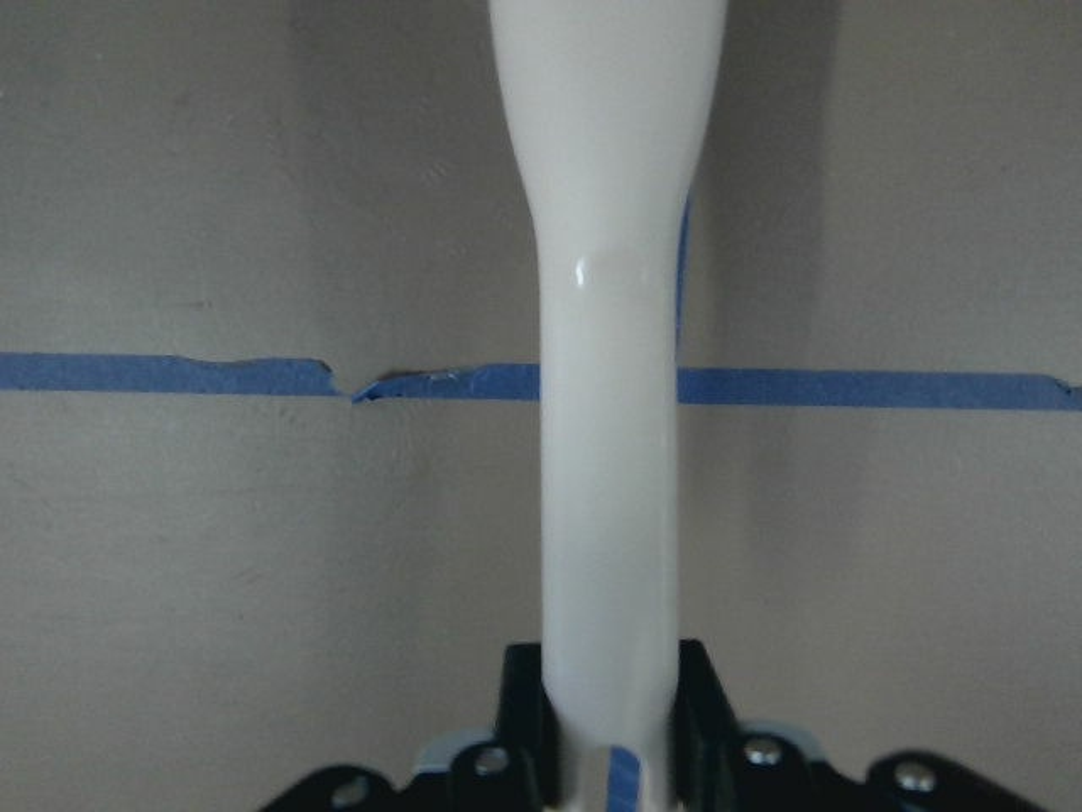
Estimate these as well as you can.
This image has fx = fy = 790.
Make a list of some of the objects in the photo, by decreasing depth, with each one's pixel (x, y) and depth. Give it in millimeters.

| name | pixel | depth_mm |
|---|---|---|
| blue tape | [496, 381] | 200 |
| blue tape | [70, 373] | 199 |

